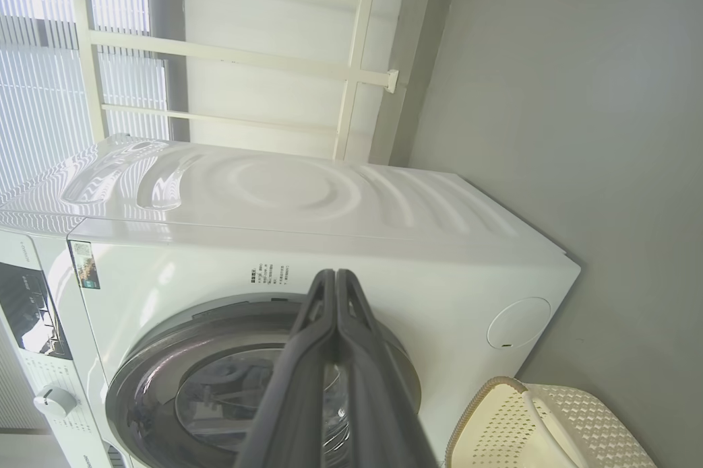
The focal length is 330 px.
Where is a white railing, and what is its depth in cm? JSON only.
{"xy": [350, 73], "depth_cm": 100.1}
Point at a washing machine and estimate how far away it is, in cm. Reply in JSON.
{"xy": [152, 253], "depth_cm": 35.2}
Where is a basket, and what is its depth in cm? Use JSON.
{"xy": [577, 436], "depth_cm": 34.3}
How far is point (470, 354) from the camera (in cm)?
49.4
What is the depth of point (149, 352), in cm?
38.5
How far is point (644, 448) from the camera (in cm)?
35.7
